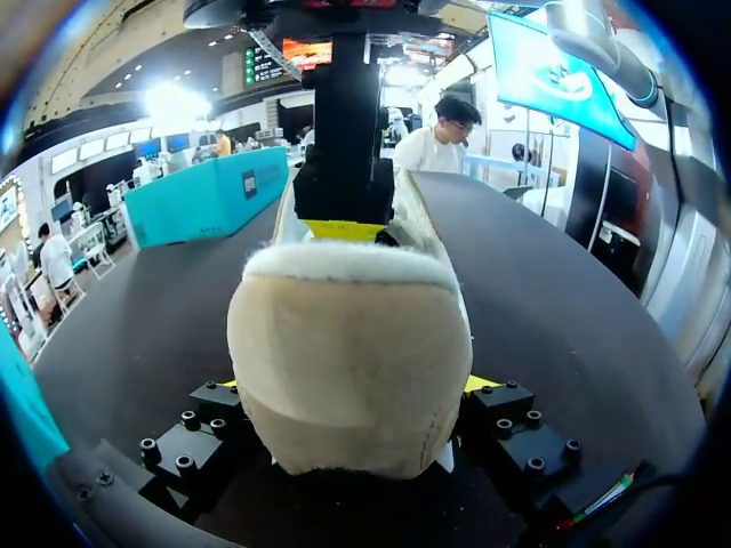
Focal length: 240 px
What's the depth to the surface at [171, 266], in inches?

11.5 inches

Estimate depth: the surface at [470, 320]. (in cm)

18.8 centimeters

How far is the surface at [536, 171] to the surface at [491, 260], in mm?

2441 millimeters

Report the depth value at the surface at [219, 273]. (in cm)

26.8 centimeters

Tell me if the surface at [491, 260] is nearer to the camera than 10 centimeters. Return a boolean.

false

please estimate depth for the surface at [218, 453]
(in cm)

4.4 centimeters

